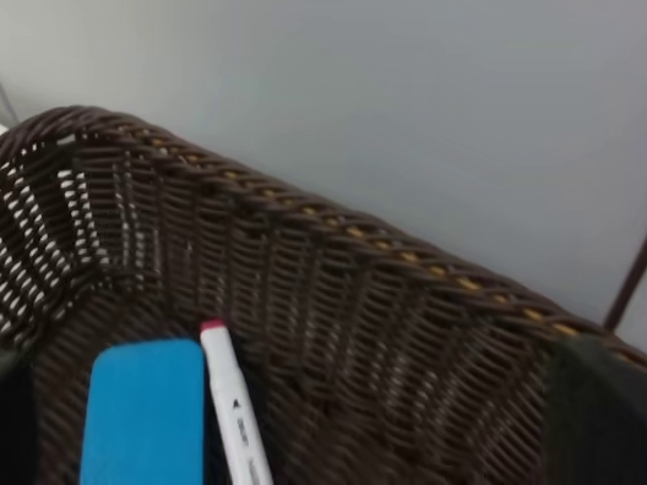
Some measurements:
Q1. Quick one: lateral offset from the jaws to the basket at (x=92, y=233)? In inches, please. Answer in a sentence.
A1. The side-to-side move that centers the gripper on the basket is 4.2 inches to the left.

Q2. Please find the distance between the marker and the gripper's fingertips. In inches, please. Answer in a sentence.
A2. The straight-line distance between the gripper tips and the marker is 9.9 inches.

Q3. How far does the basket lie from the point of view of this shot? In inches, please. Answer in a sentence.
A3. From the viewpoint of this photo, the basket is 16.8 inches away.

